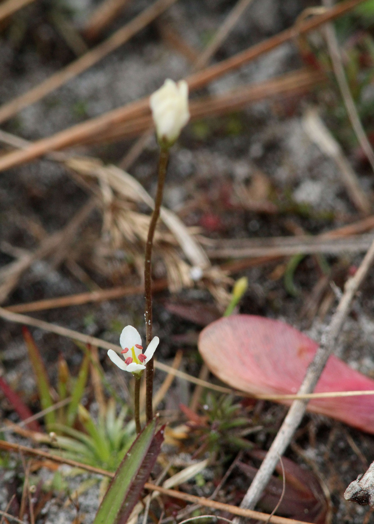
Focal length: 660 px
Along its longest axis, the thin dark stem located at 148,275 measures 4 centimeters.
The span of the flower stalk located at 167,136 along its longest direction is 4 centimeters.
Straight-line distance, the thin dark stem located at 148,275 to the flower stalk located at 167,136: 2 centimeters.
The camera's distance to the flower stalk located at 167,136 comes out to 8 centimeters.
